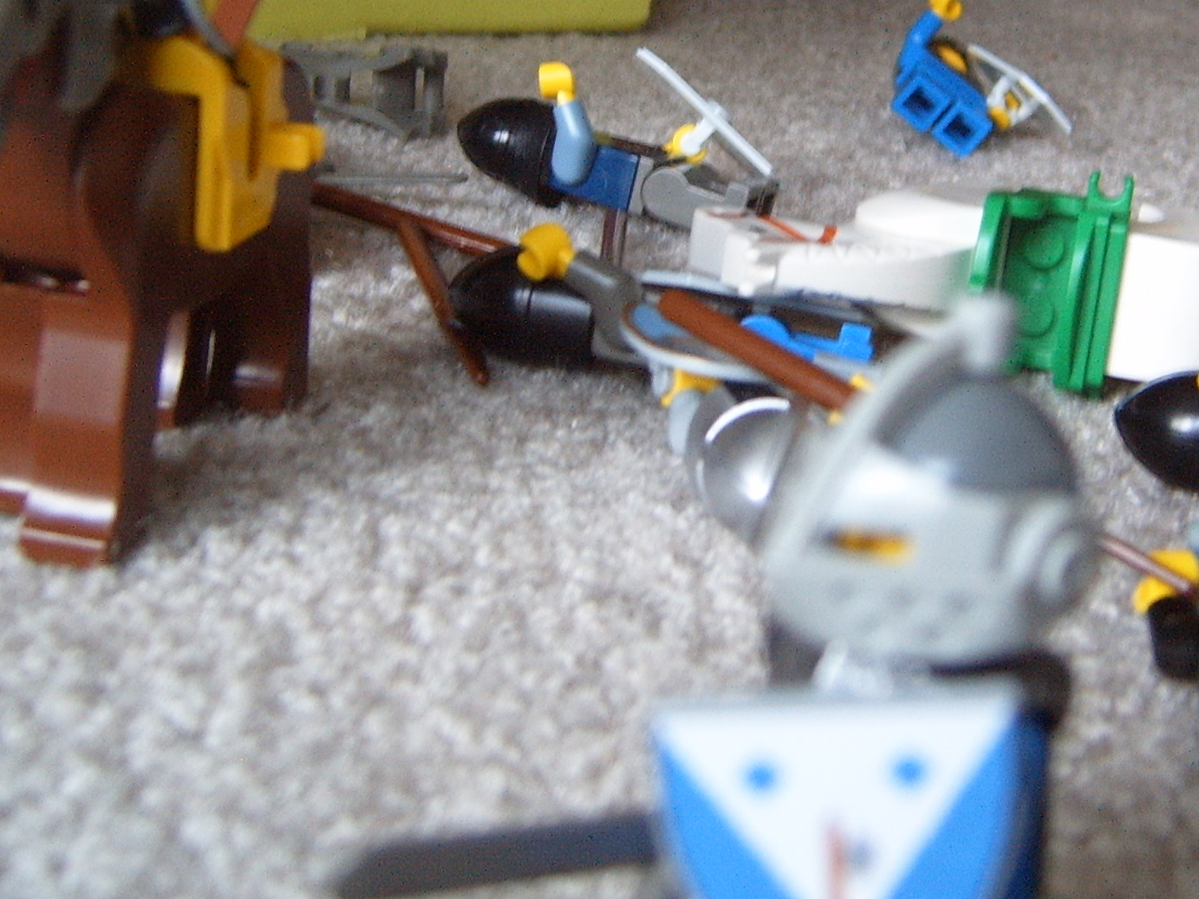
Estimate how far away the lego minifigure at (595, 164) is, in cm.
29.5
